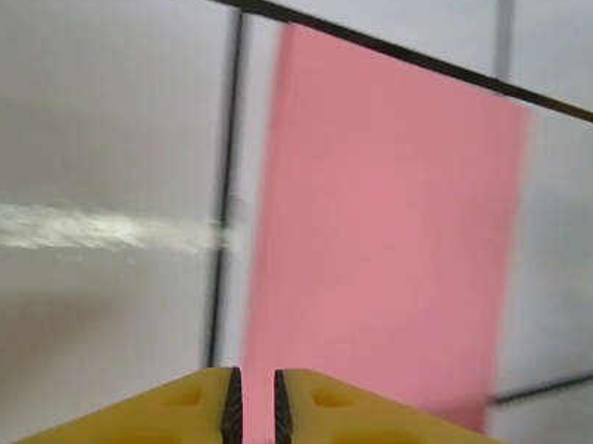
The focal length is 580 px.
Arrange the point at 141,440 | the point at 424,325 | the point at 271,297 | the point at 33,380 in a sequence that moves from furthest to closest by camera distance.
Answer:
the point at 424,325 > the point at 271,297 > the point at 33,380 > the point at 141,440

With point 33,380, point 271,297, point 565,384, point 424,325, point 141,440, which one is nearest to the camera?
point 141,440

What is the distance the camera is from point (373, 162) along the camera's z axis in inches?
5.88

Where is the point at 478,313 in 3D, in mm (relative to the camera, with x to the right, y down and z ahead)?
(56, 28, 186)

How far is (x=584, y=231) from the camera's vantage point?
0.228m

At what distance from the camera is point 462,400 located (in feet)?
0.601

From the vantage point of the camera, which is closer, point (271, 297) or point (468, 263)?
point (271, 297)

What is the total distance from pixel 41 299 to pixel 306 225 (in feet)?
0.201

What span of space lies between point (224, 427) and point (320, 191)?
2.89 inches

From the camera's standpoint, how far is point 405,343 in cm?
16.3

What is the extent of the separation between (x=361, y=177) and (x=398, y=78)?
0.029 meters

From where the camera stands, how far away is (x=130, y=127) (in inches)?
4.17

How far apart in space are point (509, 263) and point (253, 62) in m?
0.116

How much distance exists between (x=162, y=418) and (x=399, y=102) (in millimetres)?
108

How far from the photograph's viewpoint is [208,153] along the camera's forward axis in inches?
4.63

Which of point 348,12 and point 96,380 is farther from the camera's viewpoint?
point 348,12

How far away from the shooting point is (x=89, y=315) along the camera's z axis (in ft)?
0.341

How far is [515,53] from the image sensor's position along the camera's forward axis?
18.9 centimetres

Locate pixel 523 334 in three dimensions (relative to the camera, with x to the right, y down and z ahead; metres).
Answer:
(0.076, 0.037, 0.203)

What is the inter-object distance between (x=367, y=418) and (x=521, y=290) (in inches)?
5.56

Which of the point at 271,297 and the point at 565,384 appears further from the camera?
the point at 565,384

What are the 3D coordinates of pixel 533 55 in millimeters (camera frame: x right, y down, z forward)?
(79, -56, 196)

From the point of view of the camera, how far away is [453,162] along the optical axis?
0.563 feet
